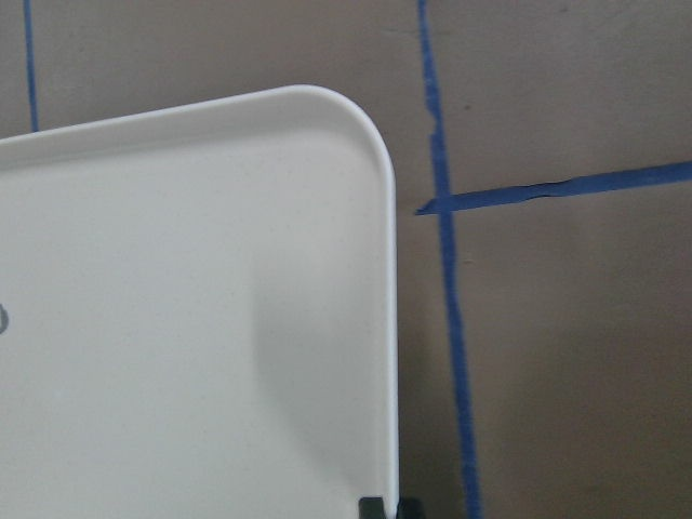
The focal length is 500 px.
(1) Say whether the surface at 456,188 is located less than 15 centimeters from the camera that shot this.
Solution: no
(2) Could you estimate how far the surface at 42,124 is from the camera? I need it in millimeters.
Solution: 488 millimeters
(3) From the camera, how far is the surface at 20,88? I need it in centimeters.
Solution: 50.3 centimeters
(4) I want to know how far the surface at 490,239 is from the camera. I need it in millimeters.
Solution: 306 millimeters
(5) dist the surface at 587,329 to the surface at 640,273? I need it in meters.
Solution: 0.042 meters
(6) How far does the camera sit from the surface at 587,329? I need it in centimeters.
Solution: 28.4 centimeters
